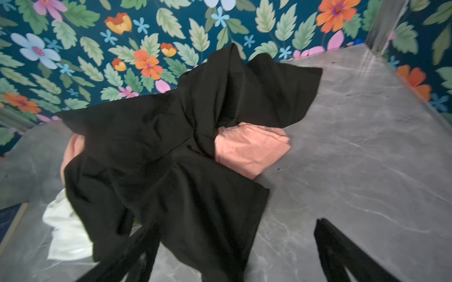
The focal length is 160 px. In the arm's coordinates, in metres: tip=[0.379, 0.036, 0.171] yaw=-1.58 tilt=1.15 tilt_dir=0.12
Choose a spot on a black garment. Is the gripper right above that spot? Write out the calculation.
Black garment: at (146, 171)
Spot straight below the gripper: (265, 248)
Gap right in the image ≈ -0.163 m
Gap up in the image ≈ 0.092 m
Image right, in the arm's axes = (cos(yaw), sin(yaw)) = (cos(-1.58), sin(-1.58)) = (-0.009, -1.000)
Image up, in the arm's axes = (-sin(yaw), cos(yaw)) = (1.000, -0.009)
Move = gap right × image right + gap up × image up = -0.163 × (-0.009, -1.000) + 0.092 × (1.000, -0.009) = (0.093, 0.162) m
Target = tip + move = (0.379, 0.036) + (0.093, 0.162) = (0.472, 0.198) m
Distance to move = √(0.093² + 0.162²) = 0.187 m
Lined up (within 0.02 m)? 0.187 ≥ 0.02, so no
